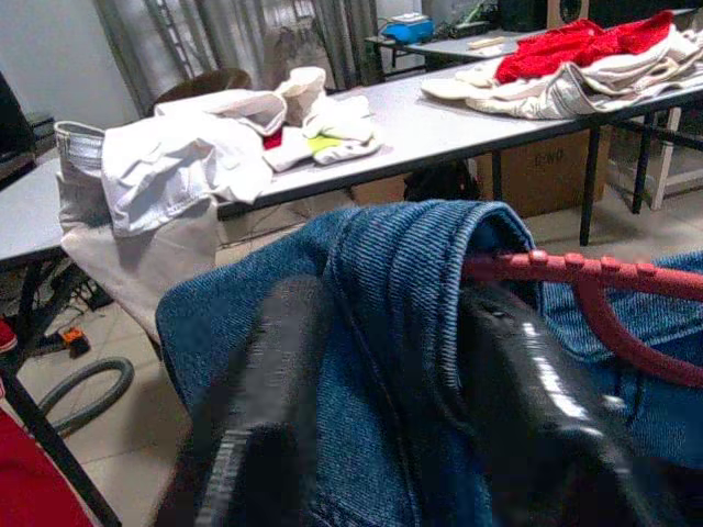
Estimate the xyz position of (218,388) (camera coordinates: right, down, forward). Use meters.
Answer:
(-0.019, 0.017, 0.062)

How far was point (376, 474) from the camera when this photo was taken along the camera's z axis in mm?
98

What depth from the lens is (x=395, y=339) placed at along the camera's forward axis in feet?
0.292

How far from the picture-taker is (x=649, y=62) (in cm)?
76.0

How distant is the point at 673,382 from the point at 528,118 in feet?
2.380

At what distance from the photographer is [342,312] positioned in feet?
0.327

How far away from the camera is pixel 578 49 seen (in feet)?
2.693

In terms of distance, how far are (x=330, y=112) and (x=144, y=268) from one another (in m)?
0.425

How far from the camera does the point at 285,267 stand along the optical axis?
0.389 ft

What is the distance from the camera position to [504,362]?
0.220 feet

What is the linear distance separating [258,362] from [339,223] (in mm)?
47

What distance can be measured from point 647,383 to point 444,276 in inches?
2.83

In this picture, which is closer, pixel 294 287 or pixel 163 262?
pixel 294 287

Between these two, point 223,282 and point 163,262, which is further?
point 163,262

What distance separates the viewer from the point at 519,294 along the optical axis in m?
0.099

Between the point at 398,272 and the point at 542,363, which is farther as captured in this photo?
the point at 398,272

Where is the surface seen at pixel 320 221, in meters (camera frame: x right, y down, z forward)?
(-0.009, -0.011, 0.114)
